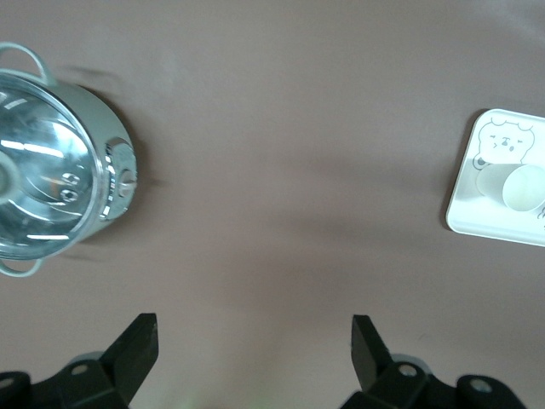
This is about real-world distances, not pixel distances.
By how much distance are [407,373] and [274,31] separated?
529 mm

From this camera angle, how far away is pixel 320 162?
0.57 m

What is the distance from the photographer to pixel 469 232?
0.60 meters

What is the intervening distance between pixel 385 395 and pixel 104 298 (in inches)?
25.29

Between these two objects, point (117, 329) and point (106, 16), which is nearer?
point (106, 16)

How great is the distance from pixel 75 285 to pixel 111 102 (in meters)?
0.34

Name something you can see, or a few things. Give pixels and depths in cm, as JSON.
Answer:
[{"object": "tray", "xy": [464, 200], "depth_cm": 59.3}]

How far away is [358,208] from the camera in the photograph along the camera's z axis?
592 mm

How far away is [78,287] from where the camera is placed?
607 mm

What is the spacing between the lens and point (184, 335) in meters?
0.64

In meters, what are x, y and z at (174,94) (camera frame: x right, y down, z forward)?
(-0.163, -0.184, 0.531)

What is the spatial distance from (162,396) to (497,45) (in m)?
0.89

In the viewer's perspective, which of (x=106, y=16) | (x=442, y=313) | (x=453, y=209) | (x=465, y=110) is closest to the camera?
(x=106, y=16)

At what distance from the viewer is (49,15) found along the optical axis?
1.628ft

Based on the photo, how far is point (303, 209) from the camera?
1.929 ft

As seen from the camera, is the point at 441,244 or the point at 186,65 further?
the point at 441,244

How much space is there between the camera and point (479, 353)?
2.229ft

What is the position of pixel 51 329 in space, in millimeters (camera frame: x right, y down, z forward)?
(-428, 232, 625)
